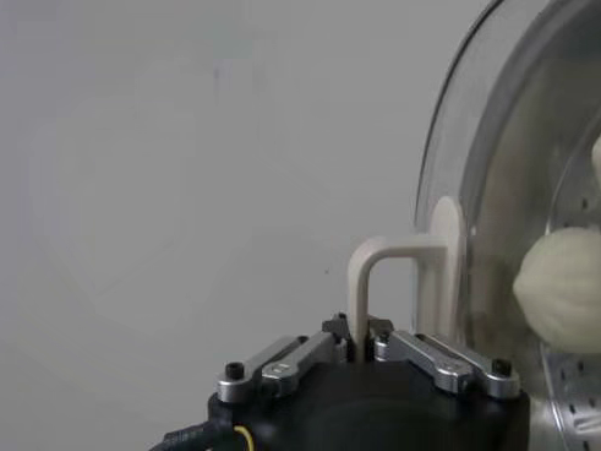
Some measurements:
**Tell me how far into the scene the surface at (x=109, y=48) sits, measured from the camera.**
48.0 cm

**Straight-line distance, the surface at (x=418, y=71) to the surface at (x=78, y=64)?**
39.2 cm

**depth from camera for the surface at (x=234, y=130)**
47.7 cm

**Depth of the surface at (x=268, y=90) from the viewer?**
46.8 cm

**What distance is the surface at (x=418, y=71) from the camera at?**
45.5 cm

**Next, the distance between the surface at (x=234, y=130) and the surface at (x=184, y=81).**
7.9 cm

